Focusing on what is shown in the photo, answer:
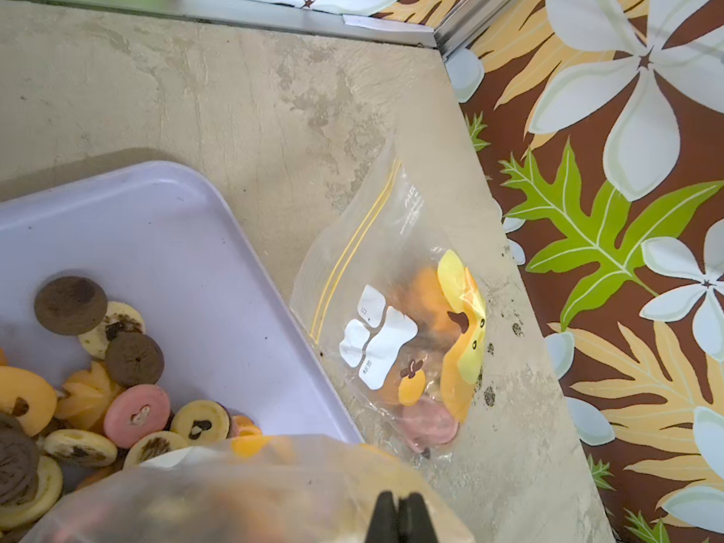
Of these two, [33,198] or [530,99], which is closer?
[33,198]

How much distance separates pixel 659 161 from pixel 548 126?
13.3cm

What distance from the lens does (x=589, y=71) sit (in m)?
0.449

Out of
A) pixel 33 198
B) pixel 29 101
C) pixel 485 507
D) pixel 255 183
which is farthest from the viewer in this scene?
pixel 485 507

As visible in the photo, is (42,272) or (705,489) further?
(705,489)

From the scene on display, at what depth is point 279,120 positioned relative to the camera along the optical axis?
346 millimetres

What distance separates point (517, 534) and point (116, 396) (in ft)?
1.260

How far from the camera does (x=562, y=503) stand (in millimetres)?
442

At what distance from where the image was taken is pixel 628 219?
450mm

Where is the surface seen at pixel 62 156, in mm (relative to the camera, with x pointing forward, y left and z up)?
(252, 170, 61)

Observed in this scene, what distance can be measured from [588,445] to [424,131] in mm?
481

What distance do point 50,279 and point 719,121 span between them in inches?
21.78

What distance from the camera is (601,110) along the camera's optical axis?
448mm

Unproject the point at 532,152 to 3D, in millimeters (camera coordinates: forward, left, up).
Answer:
(520, -227, 146)

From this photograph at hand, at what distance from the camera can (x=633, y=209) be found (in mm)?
444

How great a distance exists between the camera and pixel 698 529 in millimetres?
465

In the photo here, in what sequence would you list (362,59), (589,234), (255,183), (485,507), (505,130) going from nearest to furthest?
(255,183)
(485,507)
(362,59)
(589,234)
(505,130)

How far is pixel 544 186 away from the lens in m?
0.518

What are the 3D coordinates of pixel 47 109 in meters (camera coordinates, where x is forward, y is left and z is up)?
(0.254, 0.179, 0.087)

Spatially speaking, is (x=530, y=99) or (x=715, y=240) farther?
(x=530, y=99)

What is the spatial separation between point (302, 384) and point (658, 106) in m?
0.445

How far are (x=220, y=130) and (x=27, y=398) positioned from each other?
0.645 ft

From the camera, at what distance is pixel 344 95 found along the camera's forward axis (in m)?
0.395
